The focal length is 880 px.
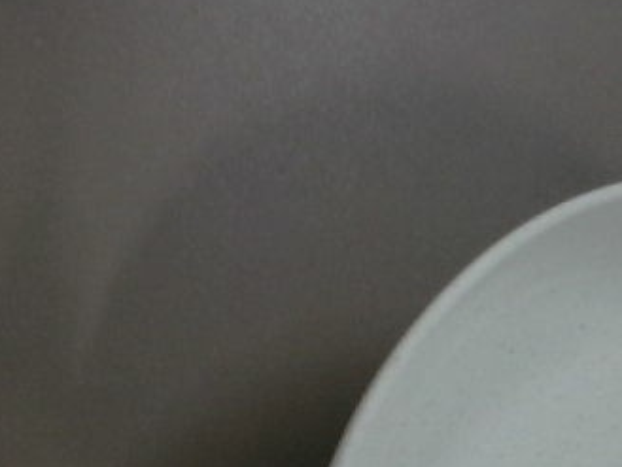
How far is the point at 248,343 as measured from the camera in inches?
8.39

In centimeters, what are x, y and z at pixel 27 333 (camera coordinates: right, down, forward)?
(-6.3, 2.2, 19.0)

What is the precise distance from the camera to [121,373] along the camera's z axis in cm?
19.8

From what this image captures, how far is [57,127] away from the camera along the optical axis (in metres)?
0.20

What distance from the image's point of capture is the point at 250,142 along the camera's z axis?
0.729 ft

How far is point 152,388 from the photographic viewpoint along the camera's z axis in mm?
201

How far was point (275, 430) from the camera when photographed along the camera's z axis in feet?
0.70

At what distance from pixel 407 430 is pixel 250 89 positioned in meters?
0.10

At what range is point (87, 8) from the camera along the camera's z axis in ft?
0.69

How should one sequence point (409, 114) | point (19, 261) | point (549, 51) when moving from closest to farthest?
point (19, 261) < point (409, 114) < point (549, 51)

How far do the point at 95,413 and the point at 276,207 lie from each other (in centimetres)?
6.8

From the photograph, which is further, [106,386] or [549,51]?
[549,51]

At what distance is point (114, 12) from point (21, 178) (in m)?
0.05

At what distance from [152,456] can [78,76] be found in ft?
0.30

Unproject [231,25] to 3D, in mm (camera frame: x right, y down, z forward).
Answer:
(-20, -53, 225)

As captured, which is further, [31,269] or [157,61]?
[157,61]

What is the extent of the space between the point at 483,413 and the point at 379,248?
5.8 cm

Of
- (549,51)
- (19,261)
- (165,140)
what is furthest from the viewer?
(549,51)

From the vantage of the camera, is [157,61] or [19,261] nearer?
[19,261]

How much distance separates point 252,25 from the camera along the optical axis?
0.748 feet

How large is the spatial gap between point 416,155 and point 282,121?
41 millimetres

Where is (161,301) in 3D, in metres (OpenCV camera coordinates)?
(-0.035, 0.016, 0.205)

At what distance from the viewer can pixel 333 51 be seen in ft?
0.78
